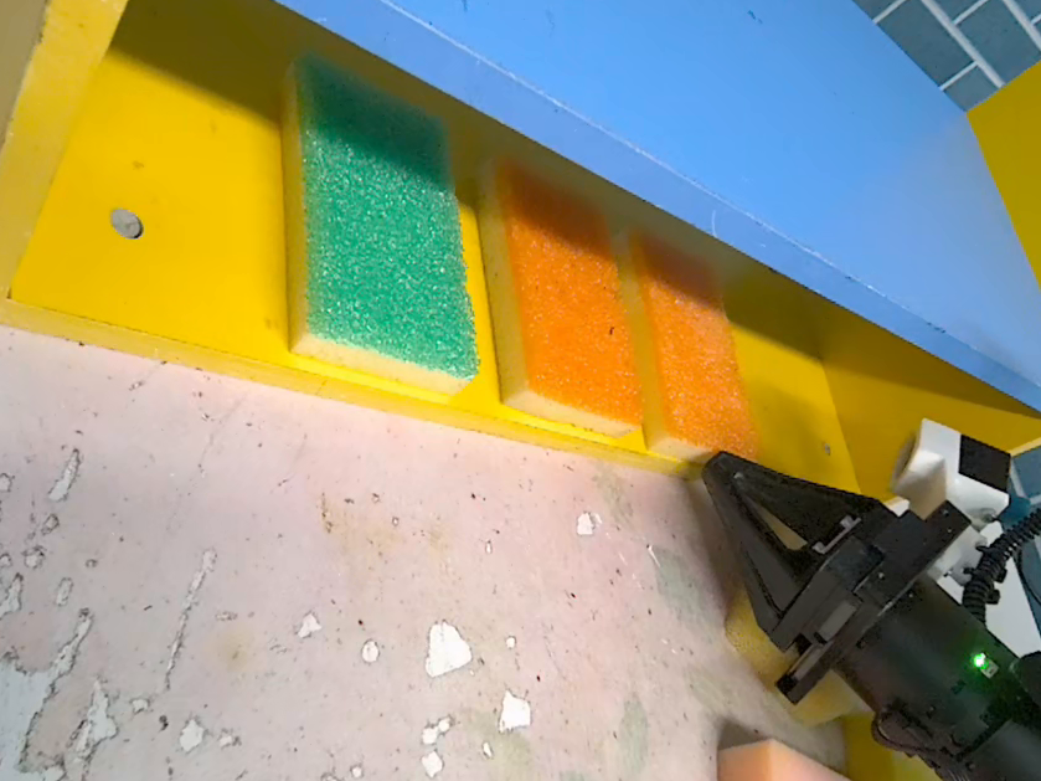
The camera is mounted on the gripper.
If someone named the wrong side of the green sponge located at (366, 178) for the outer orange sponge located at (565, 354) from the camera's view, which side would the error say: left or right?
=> Left
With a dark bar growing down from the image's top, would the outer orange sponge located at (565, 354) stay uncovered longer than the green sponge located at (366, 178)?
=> Yes
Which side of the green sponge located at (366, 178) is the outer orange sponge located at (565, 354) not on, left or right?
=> Left
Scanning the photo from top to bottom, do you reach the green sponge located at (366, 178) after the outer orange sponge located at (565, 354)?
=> No
